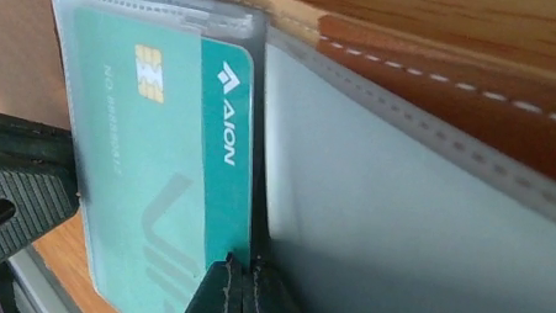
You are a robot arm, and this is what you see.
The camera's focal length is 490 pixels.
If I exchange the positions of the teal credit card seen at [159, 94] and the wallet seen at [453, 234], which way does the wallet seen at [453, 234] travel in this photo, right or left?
Left.
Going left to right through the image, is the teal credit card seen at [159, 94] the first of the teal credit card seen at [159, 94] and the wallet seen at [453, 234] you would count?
Yes.
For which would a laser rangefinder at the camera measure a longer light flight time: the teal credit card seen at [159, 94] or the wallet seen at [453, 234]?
The teal credit card.
